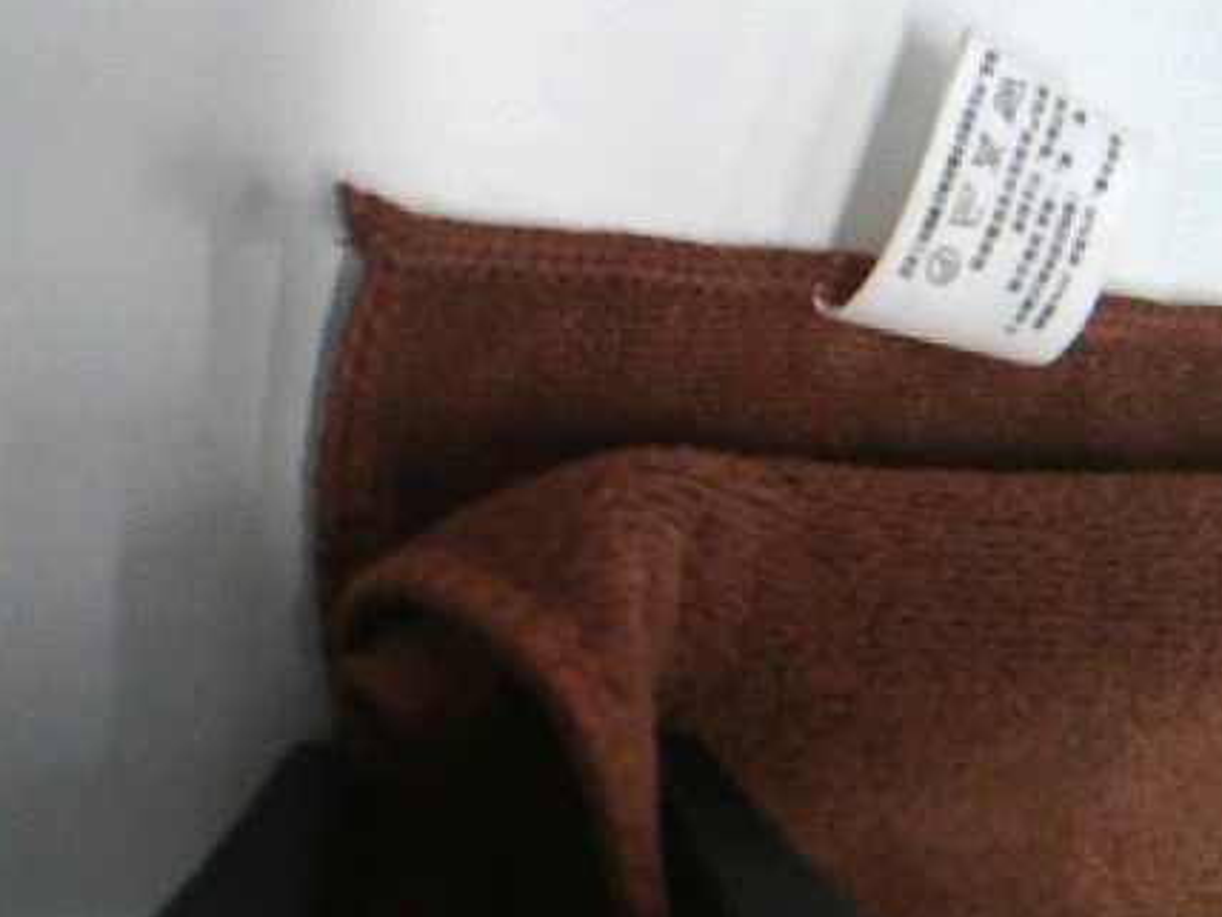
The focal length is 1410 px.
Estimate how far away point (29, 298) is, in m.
0.11
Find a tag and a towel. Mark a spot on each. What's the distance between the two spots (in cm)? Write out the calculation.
Tag: pixel (997, 195), depth ≈ 14.1 cm
Towel: pixel (946, 621), depth ≈ 13.4 cm
Offset across the image ≈ 4.2 cm
Depth offset = 14.1 − 13.4 = 0.7 cm
Straight-line distance = √(offset across the image² + depth offset²) = √(4.2² + 0.7²) = 4.3 cm
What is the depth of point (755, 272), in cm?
13.8
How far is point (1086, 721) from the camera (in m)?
0.14
